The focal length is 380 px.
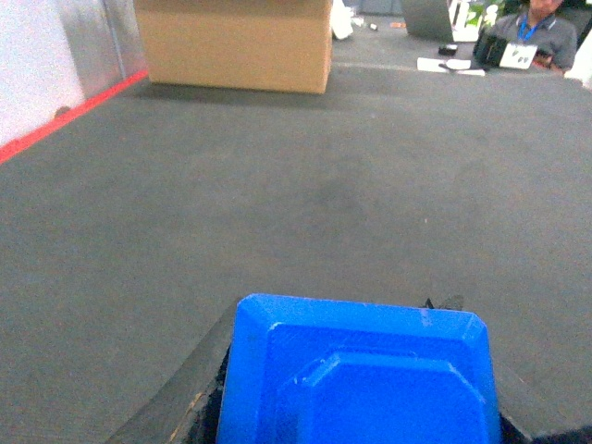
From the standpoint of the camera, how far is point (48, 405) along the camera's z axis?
28.2 cm

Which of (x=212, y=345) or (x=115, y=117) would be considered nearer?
(x=212, y=345)

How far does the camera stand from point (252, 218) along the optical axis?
495 millimetres

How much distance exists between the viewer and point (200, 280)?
39.7 cm

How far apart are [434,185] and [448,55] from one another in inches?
44.34

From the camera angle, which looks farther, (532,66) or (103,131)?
(532,66)

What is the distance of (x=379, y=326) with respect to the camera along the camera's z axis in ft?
0.218

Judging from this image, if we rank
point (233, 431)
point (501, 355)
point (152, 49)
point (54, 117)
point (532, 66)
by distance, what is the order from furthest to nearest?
point (532, 66)
point (152, 49)
point (54, 117)
point (501, 355)
point (233, 431)

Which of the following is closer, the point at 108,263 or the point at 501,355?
the point at 501,355

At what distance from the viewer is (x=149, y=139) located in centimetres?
69.9

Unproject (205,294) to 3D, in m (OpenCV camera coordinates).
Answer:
(-0.100, 0.065, 0.380)

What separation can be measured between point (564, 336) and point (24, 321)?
0.505 m

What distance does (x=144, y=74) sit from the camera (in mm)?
1077

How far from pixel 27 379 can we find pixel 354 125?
689mm

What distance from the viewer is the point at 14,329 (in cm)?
33.7

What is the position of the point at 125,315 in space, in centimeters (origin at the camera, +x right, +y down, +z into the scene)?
(-17.1, 8.1, 35.5)

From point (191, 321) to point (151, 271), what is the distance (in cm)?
9.1

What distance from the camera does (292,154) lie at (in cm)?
65.9

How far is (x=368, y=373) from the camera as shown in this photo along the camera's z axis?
6.1 centimetres

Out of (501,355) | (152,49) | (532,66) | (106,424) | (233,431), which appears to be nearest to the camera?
(233,431)

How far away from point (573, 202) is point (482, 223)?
0.179 m

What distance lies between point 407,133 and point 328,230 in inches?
15.60

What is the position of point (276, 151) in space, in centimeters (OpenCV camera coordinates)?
(-5.1, -14.4, 67.2)
